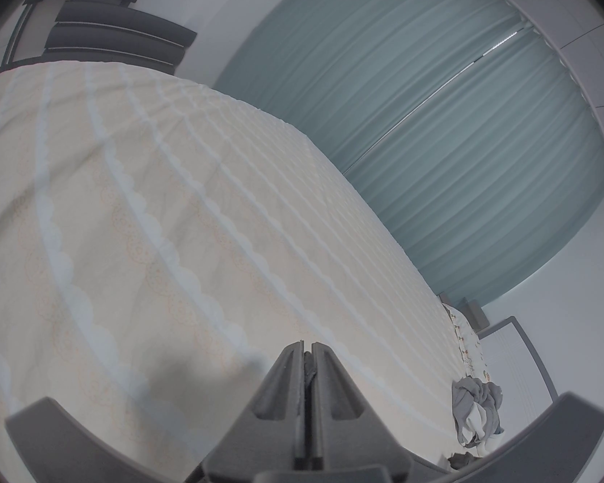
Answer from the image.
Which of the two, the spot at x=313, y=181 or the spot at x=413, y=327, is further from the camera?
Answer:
the spot at x=313, y=181
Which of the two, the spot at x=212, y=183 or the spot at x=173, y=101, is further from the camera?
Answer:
the spot at x=173, y=101
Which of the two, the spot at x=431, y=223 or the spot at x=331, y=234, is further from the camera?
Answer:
the spot at x=431, y=223
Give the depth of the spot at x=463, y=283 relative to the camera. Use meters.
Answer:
1.276 m
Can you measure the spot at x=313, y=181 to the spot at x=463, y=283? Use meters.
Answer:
1.635 m
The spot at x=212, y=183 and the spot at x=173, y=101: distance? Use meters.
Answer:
0.241 m
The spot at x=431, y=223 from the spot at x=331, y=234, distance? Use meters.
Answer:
1.268 m
